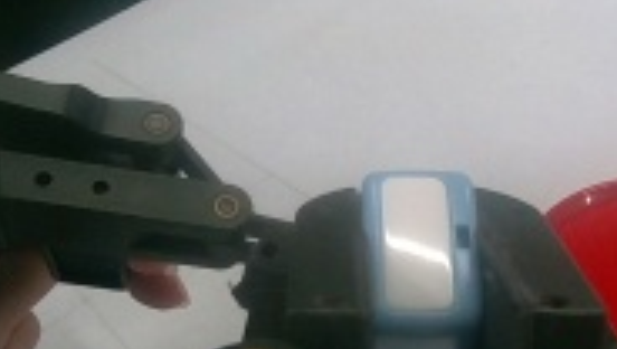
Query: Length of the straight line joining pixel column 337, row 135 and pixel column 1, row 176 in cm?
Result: 21.0
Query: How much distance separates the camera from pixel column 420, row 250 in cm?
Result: 9.0
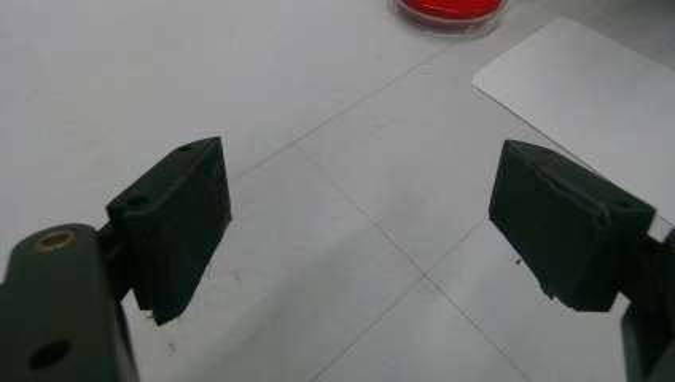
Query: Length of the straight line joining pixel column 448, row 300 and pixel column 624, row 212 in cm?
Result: 8.6
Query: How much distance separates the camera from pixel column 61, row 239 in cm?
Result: 6.6
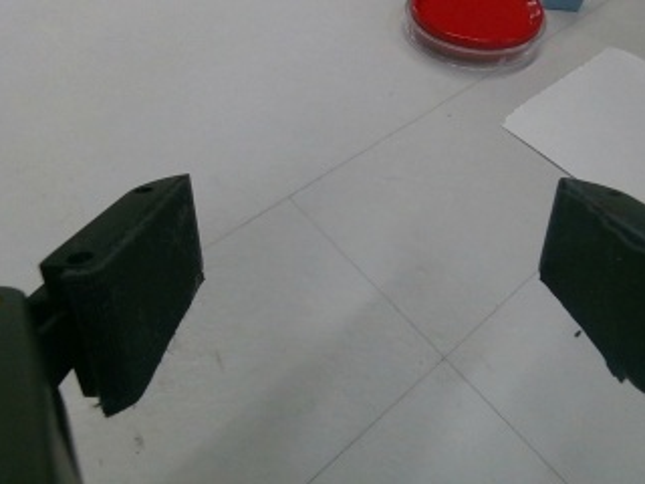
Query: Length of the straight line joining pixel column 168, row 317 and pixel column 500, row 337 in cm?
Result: 11.8
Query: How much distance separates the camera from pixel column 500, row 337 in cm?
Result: 15.5
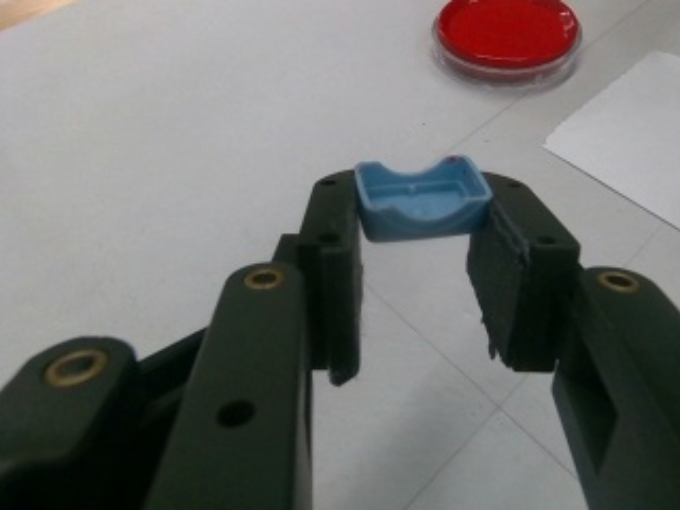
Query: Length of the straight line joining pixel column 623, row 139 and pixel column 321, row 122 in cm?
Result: 14.6
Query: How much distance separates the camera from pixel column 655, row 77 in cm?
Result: 22.5
